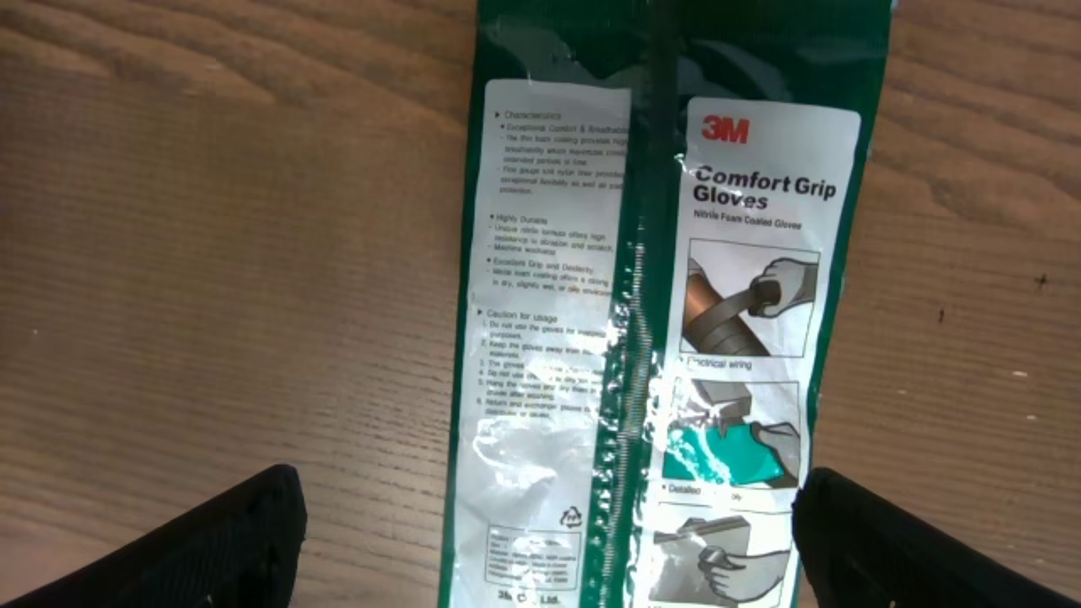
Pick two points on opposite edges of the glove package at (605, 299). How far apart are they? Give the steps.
Actual size ≈ 13.3 cm
Edge pixels: (462, 291), (833, 314)
Apparent size = √((833 - 462)² + (314 - 291)²) = 372 px
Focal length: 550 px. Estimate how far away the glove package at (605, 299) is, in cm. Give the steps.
Depth = focal length · actual size / apparent size = 550 · 13.3 / 372 = 19.7 cm
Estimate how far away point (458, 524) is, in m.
0.204
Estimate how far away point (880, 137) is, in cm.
19.5
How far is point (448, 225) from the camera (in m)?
0.200
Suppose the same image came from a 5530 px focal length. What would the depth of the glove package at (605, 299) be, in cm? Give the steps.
Depth = focal length · actual size / apparent size = 5530 · 13.3 / 372 = 197.7 cm
